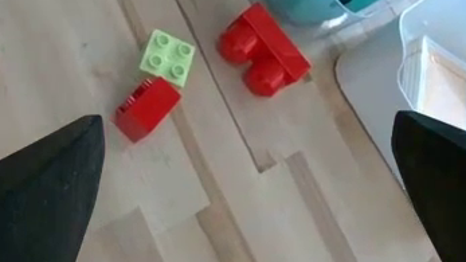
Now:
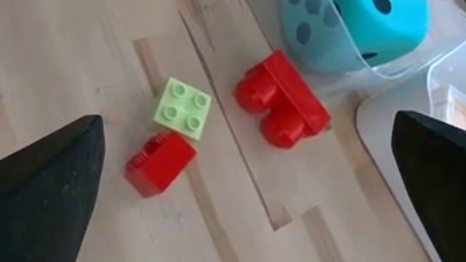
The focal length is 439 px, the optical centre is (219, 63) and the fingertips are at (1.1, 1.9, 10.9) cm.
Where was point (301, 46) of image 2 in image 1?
out of view
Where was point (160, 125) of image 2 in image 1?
[146, 73]
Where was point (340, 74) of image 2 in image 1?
[318, 23]
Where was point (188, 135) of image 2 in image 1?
[173, 81]
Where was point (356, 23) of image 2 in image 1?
out of view
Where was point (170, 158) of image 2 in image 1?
[156, 103]
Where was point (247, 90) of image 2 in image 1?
[229, 43]
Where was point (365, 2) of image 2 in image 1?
out of view
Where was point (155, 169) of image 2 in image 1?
[142, 114]
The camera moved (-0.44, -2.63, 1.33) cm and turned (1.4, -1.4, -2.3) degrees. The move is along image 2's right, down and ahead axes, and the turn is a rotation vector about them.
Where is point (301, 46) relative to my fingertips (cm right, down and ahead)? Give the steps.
In image 1: out of view, so can't triangulate
Depth ≈ 32.4 cm
Right of the camera = (x − centre x) × depth / focal length = (301 − 219) × 32.4 / 439 = 6.1 cm
Down from the camera = (y − centre y) × depth / focal length = (46 − 63) × 32.4 / 439 = -1.3 cm
From the fingertips = (right, down, depth) − fingertips = (6.1, -1.3, 32.4) − (1.1, 1.9, 10.9) = (5.0, -3.2, 21.5) cm
Between the fingers? no
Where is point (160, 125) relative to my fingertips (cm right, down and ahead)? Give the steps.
In image 1: (146, 73)
Lens distortion: small
Corrected for the turn = (146, 73) rotated by (-1.4, 1.4, 2.3) degrees = (156, 81)
Disparity in y = 81 − 125 = -44 px
Pixels from centre = 81 − 63 = 18 px
Depth = (focal length × move down − pixels from centre × move ahead) / disparity = (439 × (-2.63) − 18 × 1.33) / (-44) = (-1154.57 − 23.94) / (-44) = -1178.51 / (-44) = 26.8 cm
Right of the camera = (x − centre x) × depth / focal length = (160 − 219) × 26.8 / 439 = -3.6 cm
Down from the camera = (y − centre y) × depth / focal length = (125 − 63) × 26.8 / 439 = 3.8 cm
From the fingertips = (right, down, depth) − fingertips = (-3.6, 3.8, 26.8) − (1.1, 1.9, 10.9) = (-4.7, 1.9, 15.9) cm
Between the fingers? no
